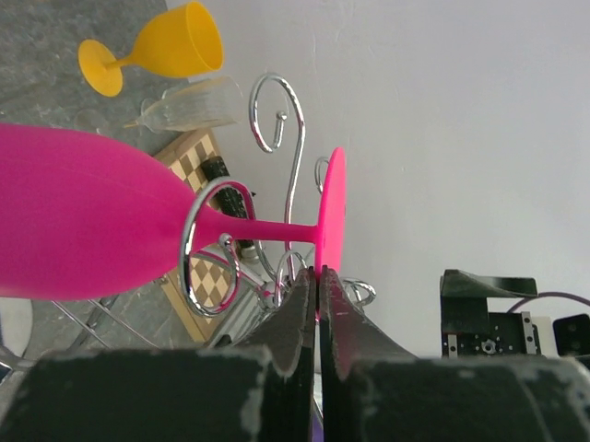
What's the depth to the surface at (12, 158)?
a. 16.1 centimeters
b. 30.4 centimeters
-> a.
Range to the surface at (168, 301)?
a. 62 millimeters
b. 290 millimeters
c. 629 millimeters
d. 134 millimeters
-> c.
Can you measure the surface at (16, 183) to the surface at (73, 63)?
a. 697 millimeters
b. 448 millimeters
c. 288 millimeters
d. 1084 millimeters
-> b.
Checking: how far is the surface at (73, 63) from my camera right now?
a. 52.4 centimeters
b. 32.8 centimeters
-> a.
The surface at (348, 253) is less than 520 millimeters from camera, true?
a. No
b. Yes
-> a.
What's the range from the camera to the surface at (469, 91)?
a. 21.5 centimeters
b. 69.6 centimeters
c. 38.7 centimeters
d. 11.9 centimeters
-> b.
